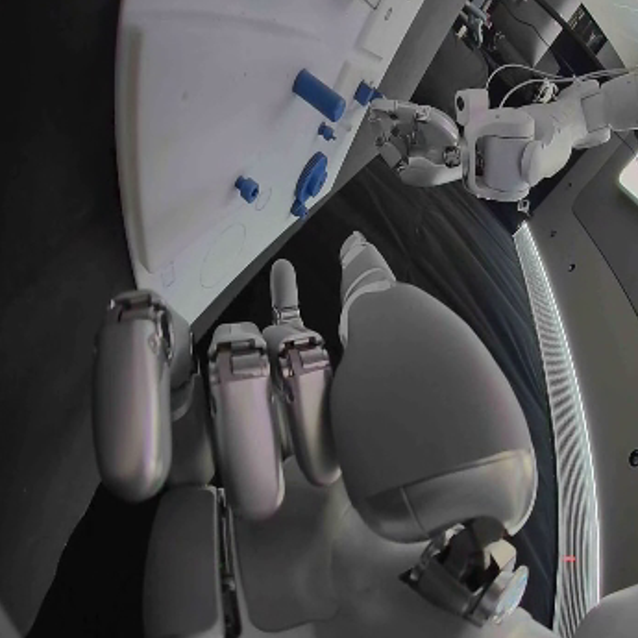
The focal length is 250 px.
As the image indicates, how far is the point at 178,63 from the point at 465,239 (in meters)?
1.788

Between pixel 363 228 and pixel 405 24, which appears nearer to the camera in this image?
pixel 405 24

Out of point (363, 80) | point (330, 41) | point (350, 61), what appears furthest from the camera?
point (363, 80)

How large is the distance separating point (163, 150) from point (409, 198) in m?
1.442

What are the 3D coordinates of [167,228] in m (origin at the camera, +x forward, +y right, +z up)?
(0.122, -0.085, 0.038)

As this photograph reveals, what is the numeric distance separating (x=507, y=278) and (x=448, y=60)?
4.608 feet

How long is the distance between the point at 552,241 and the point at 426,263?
74.95 inches

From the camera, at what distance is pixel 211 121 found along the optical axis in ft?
0.347

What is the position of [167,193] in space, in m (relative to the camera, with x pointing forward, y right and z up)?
(0.108, -0.078, 0.049)

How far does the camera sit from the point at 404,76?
420 mm

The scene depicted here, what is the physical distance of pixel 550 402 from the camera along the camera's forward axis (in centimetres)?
103.0

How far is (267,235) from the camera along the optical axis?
12.06 inches

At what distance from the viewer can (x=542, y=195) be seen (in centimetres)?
203.7

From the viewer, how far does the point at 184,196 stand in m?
0.121

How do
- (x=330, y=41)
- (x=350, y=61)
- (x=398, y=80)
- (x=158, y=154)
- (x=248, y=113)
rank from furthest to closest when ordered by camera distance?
(x=398, y=80)
(x=350, y=61)
(x=330, y=41)
(x=248, y=113)
(x=158, y=154)

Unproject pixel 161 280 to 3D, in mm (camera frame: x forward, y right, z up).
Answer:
(162, -115, 21)

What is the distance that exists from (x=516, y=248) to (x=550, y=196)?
711 millimetres

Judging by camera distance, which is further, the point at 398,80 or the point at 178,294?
the point at 398,80

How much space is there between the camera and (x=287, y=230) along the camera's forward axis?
38.8 centimetres

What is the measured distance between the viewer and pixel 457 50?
2.849 feet

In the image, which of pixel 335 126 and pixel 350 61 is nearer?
pixel 350 61

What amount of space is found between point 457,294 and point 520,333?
2.261ft

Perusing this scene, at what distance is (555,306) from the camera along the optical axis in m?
1.351
